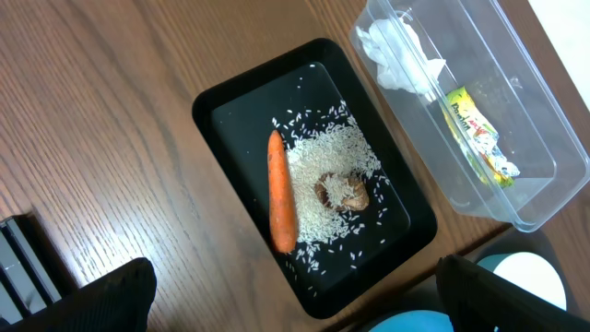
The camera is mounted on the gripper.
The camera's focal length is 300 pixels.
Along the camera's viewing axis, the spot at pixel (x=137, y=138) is thirty-two centimetres out.
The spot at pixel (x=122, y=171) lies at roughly thirty-two centimetres from the camera.
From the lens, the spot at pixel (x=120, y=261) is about thirty-one centimetres away.
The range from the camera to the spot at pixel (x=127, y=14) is thirty-three centimetres.
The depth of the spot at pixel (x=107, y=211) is thirty-one centimetres.
